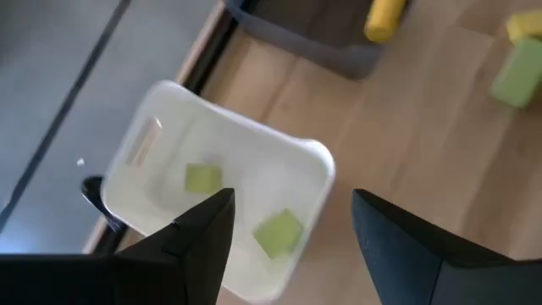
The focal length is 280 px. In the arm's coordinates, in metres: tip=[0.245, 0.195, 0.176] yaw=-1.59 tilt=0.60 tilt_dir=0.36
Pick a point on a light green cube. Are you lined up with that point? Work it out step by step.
Light green cube: pixel (204, 174)
Going straight down, the gripper lands at: (327, 208)
Gap right in the picture ≈ -0.126 m
Gap up in the picture ≈ 0.036 m
Picture right, in the arm's axes = (cos(yaw), sin(yaw)) = (cos(-1.59), sin(-1.59)) = (-0.019, -1.000)
Picture up, in the arm's axes = (-sin(yaw), cos(yaw)) = (1.000, -0.019)
Move = gap right · picture right + gap up · picture up = -0.126 · (-0.019, -1.000) + 0.036 · (1.000, -0.019) = (0.038, 0.125) m
Target = tip + move = (0.245, 0.195) + (0.038, 0.125) = (0.283, 0.320) m
Distance to move = √(0.038² + 0.125²) = 0.131 m
Lined up (within 0.02 m)? 0.131 ≥ 0.02, so no
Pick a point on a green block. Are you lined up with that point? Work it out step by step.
Green block: pixel (277, 233)
Going straight down, the gripper lands at: (327, 208)
Gap right in the picture ≈ -0.039 m
Gap up in the picture ≈ -0.022 m
Picture right, in the arm's axes = (cos(yaw), sin(yaw)) = (cos(-1.59), sin(-1.59)) = (-0.019, -1.000)
Picture up, in the arm's axes = (-sin(yaw), cos(yaw)) = (1.000, -0.019)
Move = gap right · picture right + gap up · picture up = -0.039 · (-0.019, -1.000) + (-0.022) · (1.000, -0.019) = (-0.021, 0.039) m
Target = tip + move = (0.245, 0.195) + (-0.021, 0.039) = (0.224, 0.234) m
Distance to move = √((-0.021)² + 0.039²) = 0.044 m
Lined up (within 0.02 m)? 0.044 ≥ 0.02, so no
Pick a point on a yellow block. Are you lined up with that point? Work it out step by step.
Yellow block: pixel (375, 28)
Going straight down, the gripper lands at: (327, 208)
Gap right in the picture ≈ 0.058 m
Gap up in the picture ≈ 0.180 m
Picture right, in the arm's axes = (cos(yaw), sin(yaw)) = (cos(-1.59), sin(-1.59)) = (-0.019, -1.000)
Picture up, in the arm's axes = (-sin(yaw), cos(yaw)) = (1.000, -0.019)
Move = gap right · picture right + gap up · picture up = 0.058 · (-0.019, -1.000) + 0.180 · (1.000, -0.019) = (0.179, -0.061) m
Target = tip + move = (0.245, 0.195) + (0.179, -0.061) = (0.424, 0.134) m
Distance to move = √(0.179² + (-0.061)²) = 0.189 m
Lined up (within 0.02 m)? 0.189 ≥ 0.02, so no
